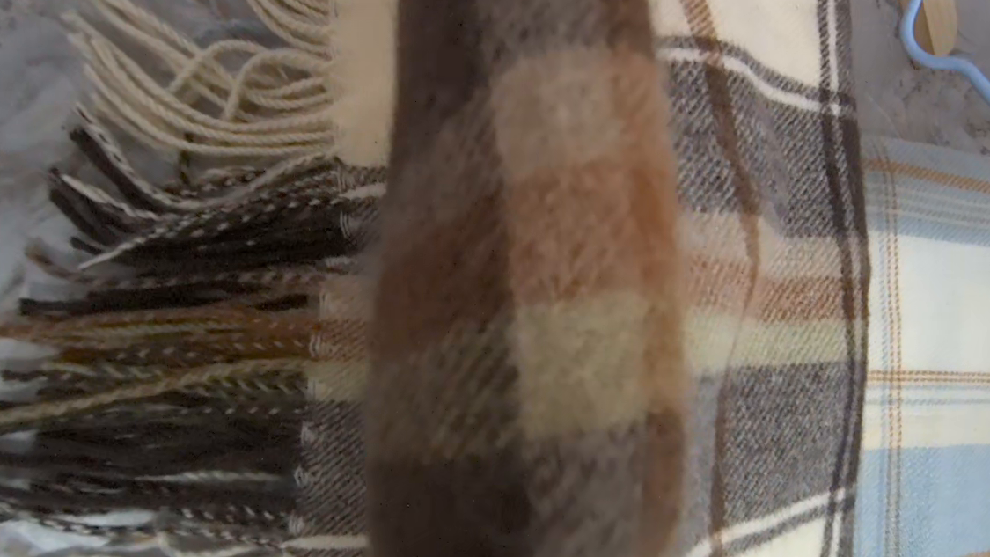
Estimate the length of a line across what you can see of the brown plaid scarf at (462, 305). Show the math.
Physical size ≈ 24.6 cm
Opposite edges: (69, 283), (863, 329)
Apparent size = √((863 - 69)² + (329 - 283)²) = 795 px
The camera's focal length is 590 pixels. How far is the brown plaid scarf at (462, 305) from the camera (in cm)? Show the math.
Distance from the camera = focal length · physical size / apparent size = 590 · 24.6 / 795 = 18.3 cm
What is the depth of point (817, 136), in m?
0.182
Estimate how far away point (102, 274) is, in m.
0.183
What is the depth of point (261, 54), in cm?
20.3
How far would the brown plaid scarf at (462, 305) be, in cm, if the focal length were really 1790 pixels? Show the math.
Distance from the camera = focal length · physical size / apparent size = 1790 · 24.6 / 795 = 55.4 cm
